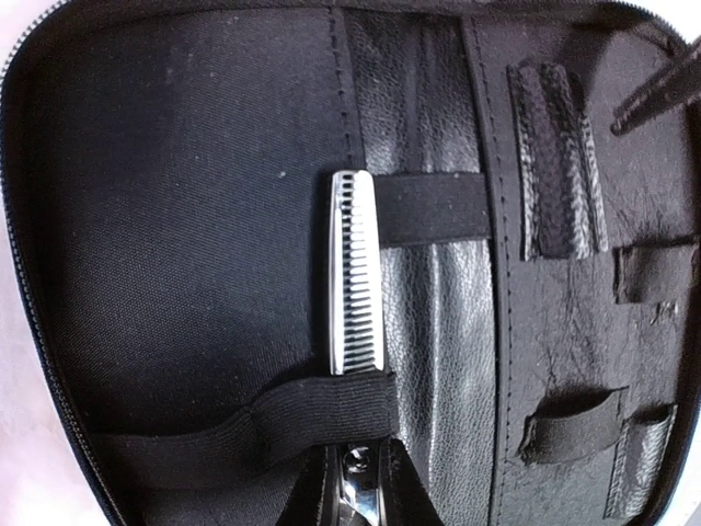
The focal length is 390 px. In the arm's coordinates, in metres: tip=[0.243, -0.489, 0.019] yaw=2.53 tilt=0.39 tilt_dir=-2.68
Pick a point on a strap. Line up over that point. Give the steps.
Strap: pixel (305, 413)
Going straight down, the gripper lands at: (356, 455)
Error right in the picture ≈ -0.012 m
Error up in the picture ≈ 0.016 m
Picture right, in the arm's axes = (cos(yaw), sin(yaw)) = (cos(2.53), sin(2.53)) = (-0.819, 0.574)
Picture up, in the arm's axes = (-sin(yaw), cos(yaw)) = (-0.574, -0.819)
Move = error right × picture right + error up × picture up = -0.012 × (-0.819, 0.574) + 0.016 × (-0.574, -0.819) = (0.001, -0.020) m
Target = tip + move = (0.243, -0.489) + (0.001, -0.020) = (0.244, -0.509) m
Length of the move = √(0.001² + (-0.020)²) = 0.02002 m
Lined up already (within 0.02 m)? 0.02002 ≥ 0.02, so no
